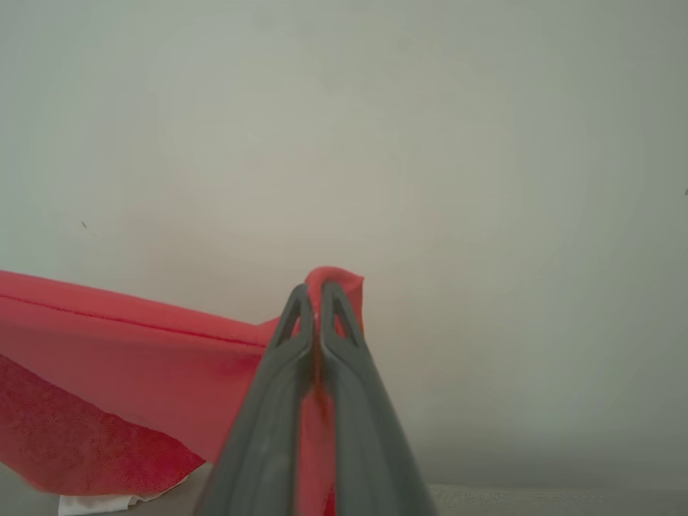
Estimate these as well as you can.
Determine whether the surface at (652,479) is located at a distance greater than 70 centimetres from the camera. Answer yes or no.
no
So how far is the surface at (442,338) from the surface at (421,189)?
approximately 15.0 centimetres
Looking at this photo, what's the depth of the surface at (442,338)?
approximately 35.6 centimetres
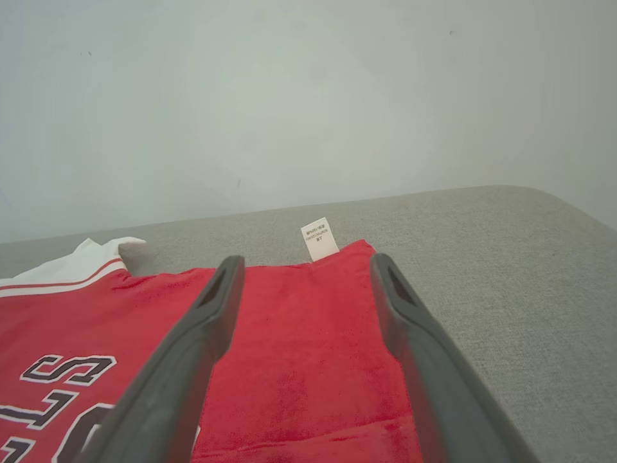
Determine whether the surface at (449,54) is located at a distance greater than 100 centimetres from the camera. Answer yes or no.
no
So how far is the surface at (397,146) from the surface at (29,310)?
approximately 55.3 centimetres
Looking at this photo, what's the depth of the surface at (29,310)?
approximately 28.4 centimetres
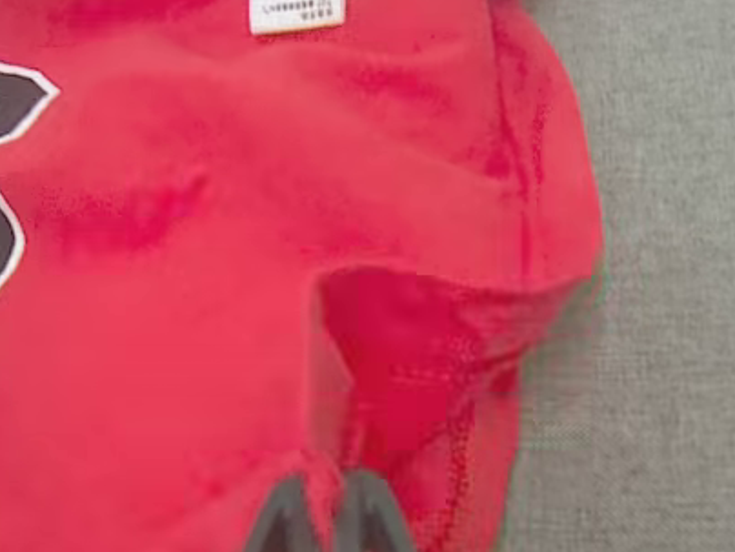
Determine whether the surface at (313,110) is located at a distance greater than 50 centimetres from the camera. Answer yes or no.
no
So how far is the surface at (161,0) from the surface at (39,17)?
approximately 3.3 centimetres
Looking at this photo, what's the depth of the surface at (39,17)?
approximately 25.4 centimetres
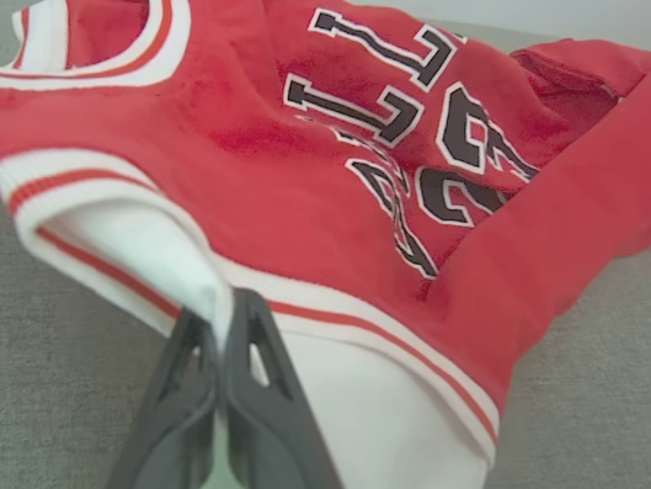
Determine whether the surface at (358,79) is located at a distance greater than 50 centimetres from the camera. Answer yes or no.
no
So how far is the surface at (475,306) from the surface at (560,17)?
approximately 61.8 centimetres
Looking at this photo, what's the depth of the surface at (625,334)?
approximately 28.1 centimetres
